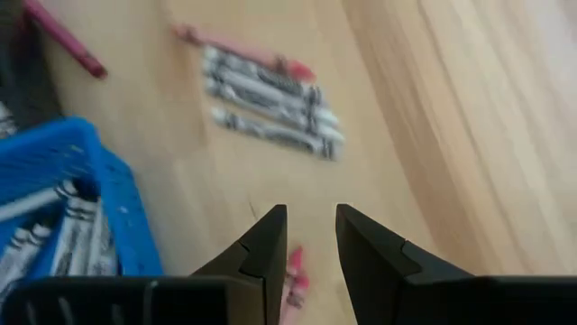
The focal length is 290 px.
Query: Suppose a haze effect is added that grows stronger toward the top of the picture; which of the pink crayon at <295, 301> or the silvery grey crayon at <297, 88> looks hazier?
(A) the pink crayon
(B) the silvery grey crayon
Result: (B)
Query: Would the pink crayon at <295, 301> have a smaller row number than the silvery grey crayon at <297, 88> in an image array where row 0 is the top?
(A) no
(B) yes
Result: (A)
